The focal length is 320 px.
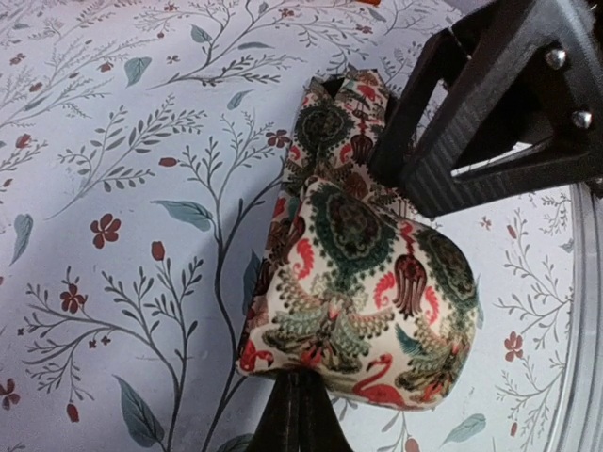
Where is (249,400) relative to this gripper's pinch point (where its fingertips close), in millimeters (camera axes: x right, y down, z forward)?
(-20, 20, 21)

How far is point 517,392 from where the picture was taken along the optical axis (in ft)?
0.448

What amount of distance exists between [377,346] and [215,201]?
10.5 centimetres

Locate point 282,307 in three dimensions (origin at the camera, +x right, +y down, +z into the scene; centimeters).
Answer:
(-0.4, 2.1, 7.7)

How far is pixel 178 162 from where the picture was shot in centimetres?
15.8

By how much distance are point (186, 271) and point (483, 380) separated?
160 mm

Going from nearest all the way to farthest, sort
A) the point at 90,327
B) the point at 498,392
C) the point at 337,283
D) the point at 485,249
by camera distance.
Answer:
the point at 337,283 → the point at 90,327 → the point at 498,392 → the point at 485,249

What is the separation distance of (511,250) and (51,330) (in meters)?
0.261

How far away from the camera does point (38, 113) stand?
15.2 cm

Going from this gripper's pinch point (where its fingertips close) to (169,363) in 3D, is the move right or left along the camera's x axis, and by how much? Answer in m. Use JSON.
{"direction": "left", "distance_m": 0.053}

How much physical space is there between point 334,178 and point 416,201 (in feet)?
0.220

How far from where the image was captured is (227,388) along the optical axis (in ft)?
0.378

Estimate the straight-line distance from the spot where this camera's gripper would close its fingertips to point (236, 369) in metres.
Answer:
0.038

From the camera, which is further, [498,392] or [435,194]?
[498,392]

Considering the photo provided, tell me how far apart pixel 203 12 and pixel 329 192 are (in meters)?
0.236

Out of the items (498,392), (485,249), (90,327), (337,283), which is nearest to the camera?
(337,283)

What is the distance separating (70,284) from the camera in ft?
0.385

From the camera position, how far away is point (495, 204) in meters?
0.196

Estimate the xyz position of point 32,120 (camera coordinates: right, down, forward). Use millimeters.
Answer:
(-170, -65, 149)

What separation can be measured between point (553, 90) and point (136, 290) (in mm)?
172

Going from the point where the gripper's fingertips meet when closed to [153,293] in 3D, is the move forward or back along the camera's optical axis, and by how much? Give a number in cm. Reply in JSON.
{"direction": "forward", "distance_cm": 3.2}

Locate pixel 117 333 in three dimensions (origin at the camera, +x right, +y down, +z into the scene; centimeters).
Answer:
(-7.6, 4.7, 11.4)

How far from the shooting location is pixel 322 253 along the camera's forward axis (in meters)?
0.081

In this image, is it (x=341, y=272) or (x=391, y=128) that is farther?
(x=391, y=128)

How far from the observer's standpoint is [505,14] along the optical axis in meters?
0.070

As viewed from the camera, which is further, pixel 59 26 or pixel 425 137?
pixel 59 26

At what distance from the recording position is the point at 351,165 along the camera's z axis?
158 mm
